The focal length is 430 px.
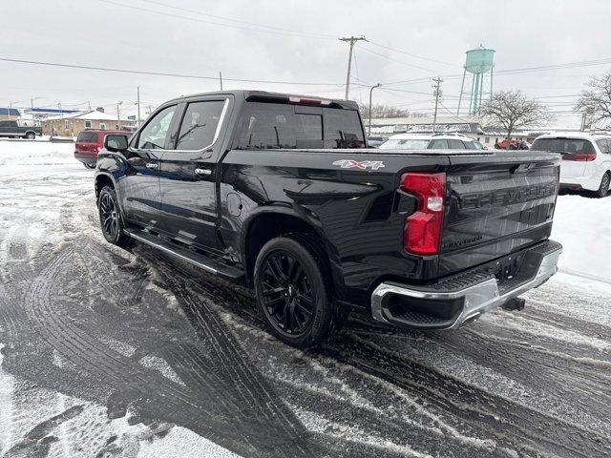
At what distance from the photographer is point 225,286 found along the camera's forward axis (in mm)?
4633

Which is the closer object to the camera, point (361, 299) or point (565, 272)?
point (361, 299)

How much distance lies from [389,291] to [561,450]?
4.02ft

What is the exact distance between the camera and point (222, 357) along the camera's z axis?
3.19 m

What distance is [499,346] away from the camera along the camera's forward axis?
11.2 feet

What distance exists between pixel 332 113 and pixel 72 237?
15.4ft

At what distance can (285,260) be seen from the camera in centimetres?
330

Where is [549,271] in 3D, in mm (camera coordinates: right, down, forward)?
(1905, 332, 3357)

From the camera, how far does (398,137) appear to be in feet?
45.0

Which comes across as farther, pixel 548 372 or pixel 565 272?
pixel 565 272

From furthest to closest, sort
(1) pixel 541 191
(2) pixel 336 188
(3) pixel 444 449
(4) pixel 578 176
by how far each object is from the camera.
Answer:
(4) pixel 578 176, (1) pixel 541 191, (2) pixel 336 188, (3) pixel 444 449

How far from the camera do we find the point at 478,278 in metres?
2.65

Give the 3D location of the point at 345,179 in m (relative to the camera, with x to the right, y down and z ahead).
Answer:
(0.25, -0.31, 2.70)

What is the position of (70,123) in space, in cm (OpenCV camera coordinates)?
(-4170, -1869, 7619)

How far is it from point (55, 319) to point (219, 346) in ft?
5.27

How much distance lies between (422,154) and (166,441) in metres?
2.14

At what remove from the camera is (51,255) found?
5.73m

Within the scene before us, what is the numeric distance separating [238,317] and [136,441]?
1612mm

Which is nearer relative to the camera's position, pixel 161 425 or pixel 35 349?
pixel 161 425

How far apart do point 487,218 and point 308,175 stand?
1192 millimetres

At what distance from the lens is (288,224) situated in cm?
338

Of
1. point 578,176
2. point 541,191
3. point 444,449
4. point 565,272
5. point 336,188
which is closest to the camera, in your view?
point 444,449

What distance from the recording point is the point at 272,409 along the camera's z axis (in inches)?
103
